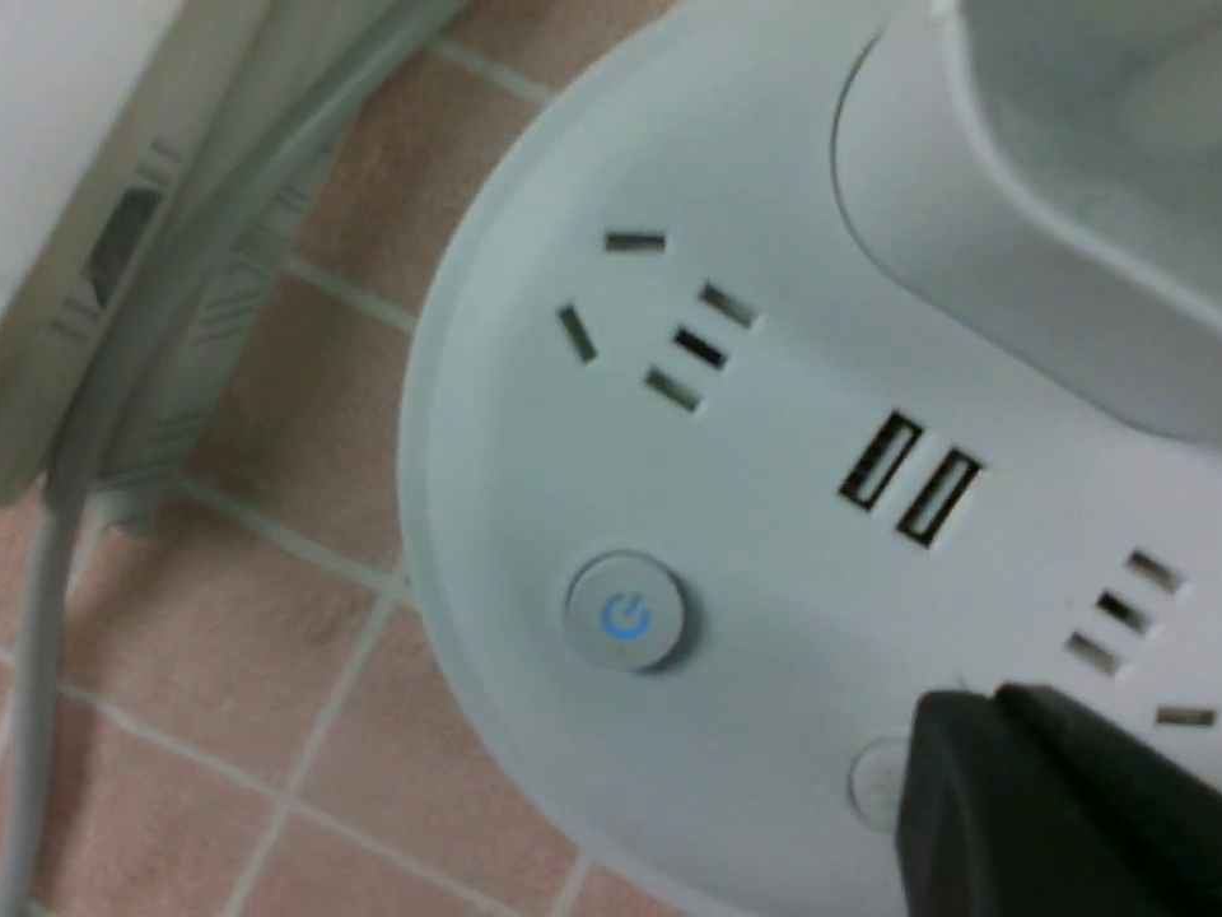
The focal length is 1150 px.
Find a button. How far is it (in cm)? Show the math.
Position in the image: (626, 609)
Edges: (567, 601), (683, 621)
Apparent size = √((683 - 567)² + (621 - 601)²) = 118 px
Physical size ≈ 1.5 cm
Depth = focal length · physical size / apparent size = 1150 · 1.5 / 118 = 14.6 cm
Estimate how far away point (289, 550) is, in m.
0.186
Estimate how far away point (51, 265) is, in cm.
15.3
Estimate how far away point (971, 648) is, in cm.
14.9
